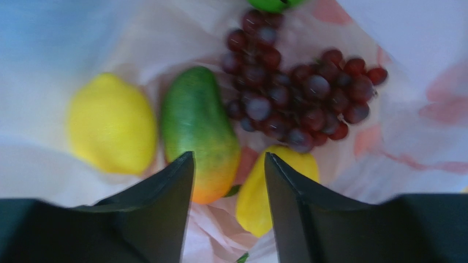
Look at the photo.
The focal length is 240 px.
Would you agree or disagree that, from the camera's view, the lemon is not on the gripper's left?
disagree
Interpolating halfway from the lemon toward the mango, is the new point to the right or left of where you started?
right
